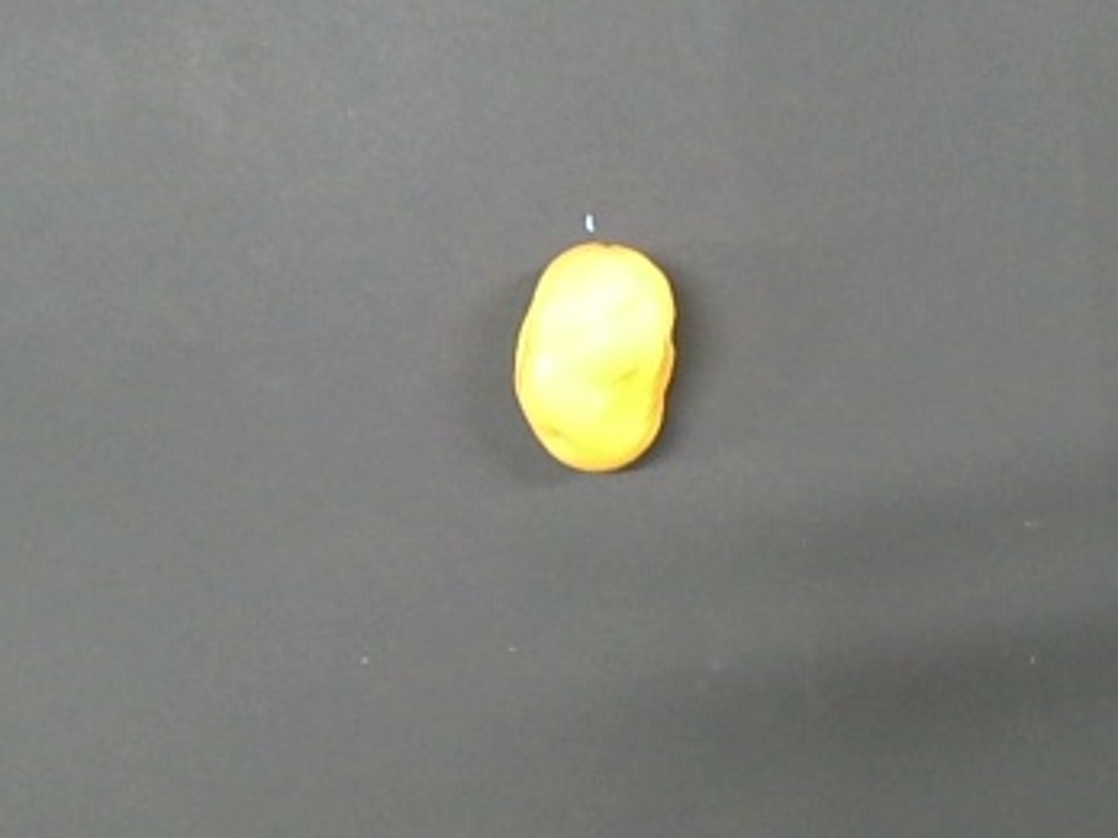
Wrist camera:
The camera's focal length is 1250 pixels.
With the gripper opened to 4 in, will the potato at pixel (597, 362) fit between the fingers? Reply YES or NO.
YES.

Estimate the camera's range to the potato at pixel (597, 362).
About 19.1 in.

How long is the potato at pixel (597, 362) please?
About 3.5 in.

